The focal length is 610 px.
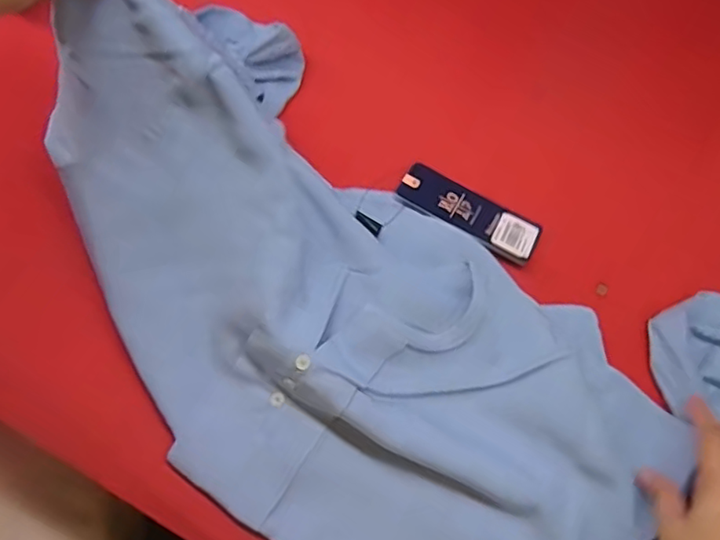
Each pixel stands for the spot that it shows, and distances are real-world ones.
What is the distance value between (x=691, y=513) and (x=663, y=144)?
0.31m

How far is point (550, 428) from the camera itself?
43.6cm

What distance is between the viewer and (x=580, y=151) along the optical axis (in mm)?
542

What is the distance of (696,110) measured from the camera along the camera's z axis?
53.9 centimetres

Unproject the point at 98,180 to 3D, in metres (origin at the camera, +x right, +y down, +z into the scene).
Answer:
(-0.190, -0.065, 0.441)

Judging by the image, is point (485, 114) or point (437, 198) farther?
point (485, 114)

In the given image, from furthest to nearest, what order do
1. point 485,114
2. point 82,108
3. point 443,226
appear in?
point 485,114 → point 443,226 → point 82,108

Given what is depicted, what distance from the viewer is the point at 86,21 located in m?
0.38

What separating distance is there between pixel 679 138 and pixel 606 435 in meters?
0.28

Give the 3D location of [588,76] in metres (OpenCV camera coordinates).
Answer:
(0.210, -0.178, 0.561)

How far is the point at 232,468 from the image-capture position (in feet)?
1.43

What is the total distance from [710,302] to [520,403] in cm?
18.2

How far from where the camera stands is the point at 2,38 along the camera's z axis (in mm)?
429

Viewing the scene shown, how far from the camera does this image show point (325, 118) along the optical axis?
538 mm

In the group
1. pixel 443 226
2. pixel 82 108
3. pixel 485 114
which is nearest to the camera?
pixel 82 108

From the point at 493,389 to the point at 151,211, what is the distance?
28.2 centimetres

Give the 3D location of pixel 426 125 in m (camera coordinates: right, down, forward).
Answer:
(0.061, -0.132, 0.553)

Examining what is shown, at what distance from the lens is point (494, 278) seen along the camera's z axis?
47.9 cm

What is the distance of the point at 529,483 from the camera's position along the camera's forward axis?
429mm

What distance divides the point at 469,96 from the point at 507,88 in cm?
3.6

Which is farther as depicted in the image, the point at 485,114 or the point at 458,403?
the point at 485,114

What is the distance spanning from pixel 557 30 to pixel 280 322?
1.280ft
